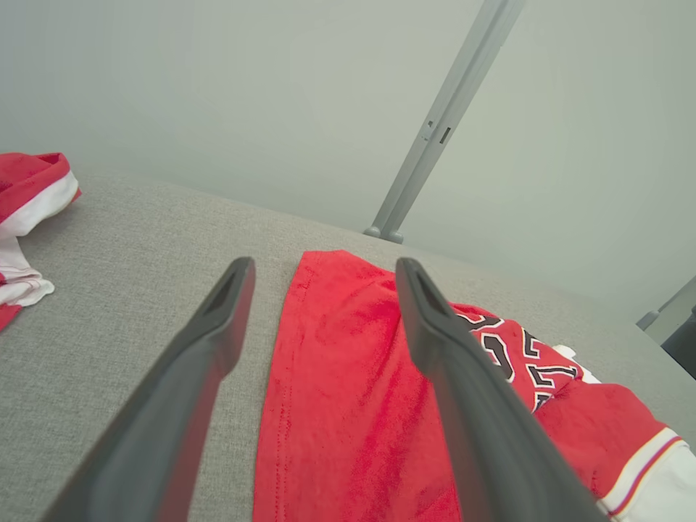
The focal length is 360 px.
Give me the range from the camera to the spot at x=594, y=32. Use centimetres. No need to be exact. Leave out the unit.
67
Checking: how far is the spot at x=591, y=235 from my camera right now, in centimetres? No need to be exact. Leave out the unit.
97
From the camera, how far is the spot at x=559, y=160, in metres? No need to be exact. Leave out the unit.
0.82
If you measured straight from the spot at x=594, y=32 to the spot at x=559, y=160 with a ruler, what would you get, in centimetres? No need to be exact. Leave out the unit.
25
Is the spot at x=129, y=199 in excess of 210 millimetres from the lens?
Yep.
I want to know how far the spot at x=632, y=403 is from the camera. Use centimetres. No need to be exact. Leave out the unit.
32
